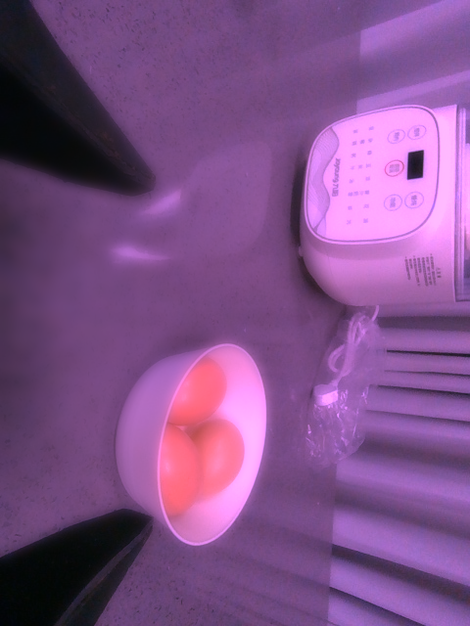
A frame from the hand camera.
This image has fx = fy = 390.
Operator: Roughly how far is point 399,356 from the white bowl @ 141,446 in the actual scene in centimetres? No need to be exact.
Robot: 51 centimetres
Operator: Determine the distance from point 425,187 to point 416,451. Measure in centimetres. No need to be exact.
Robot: 41 centimetres
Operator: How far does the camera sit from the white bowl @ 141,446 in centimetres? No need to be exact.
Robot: 20 centimetres
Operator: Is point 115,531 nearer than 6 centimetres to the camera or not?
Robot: nope
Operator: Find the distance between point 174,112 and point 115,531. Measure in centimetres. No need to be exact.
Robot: 26 centimetres
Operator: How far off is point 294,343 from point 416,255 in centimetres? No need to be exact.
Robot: 16 centimetres
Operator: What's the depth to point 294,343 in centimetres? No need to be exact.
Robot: 46 centimetres
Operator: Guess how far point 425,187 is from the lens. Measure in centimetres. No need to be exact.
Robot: 36 centimetres
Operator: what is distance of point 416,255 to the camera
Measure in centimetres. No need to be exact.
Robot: 38 centimetres
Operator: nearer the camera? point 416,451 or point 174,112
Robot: point 174,112
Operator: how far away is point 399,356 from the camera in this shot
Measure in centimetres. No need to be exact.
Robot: 61 centimetres
